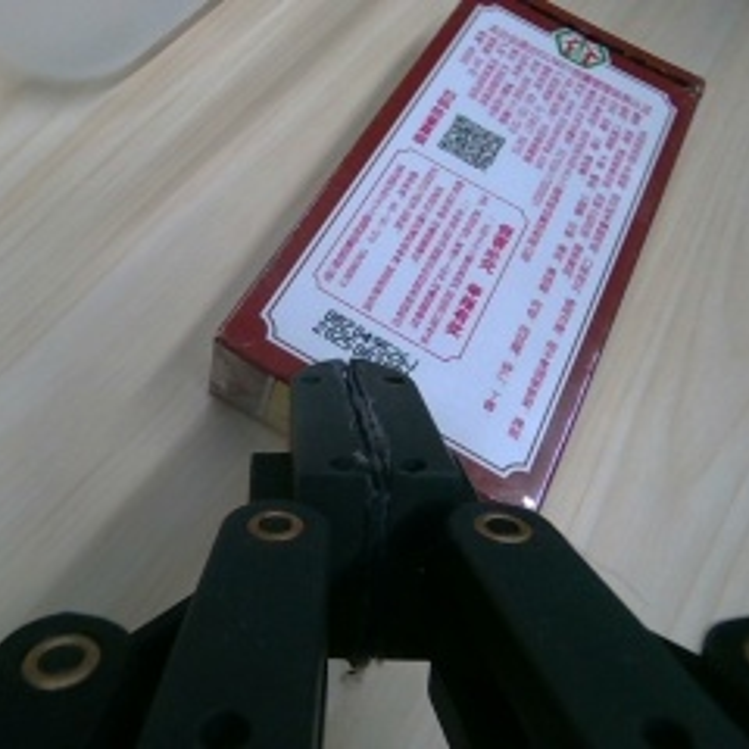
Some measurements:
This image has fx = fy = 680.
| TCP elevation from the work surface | 0.019 meters |
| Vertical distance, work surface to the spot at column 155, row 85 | 0.000 meters |
